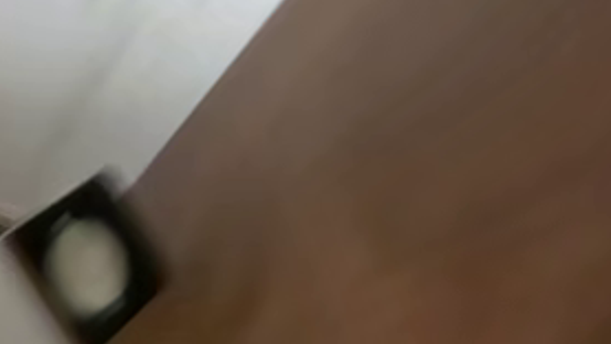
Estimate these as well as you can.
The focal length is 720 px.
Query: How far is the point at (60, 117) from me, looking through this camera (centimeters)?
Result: 90.9 cm, roughly.
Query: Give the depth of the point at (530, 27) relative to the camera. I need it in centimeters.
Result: It's about 37.0 cm away.
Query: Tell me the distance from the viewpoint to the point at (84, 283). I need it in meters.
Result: 0.322 m, roughly.
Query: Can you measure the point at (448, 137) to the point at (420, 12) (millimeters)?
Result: My estimate is 114 mm.
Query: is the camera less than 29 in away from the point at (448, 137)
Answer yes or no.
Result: Yes
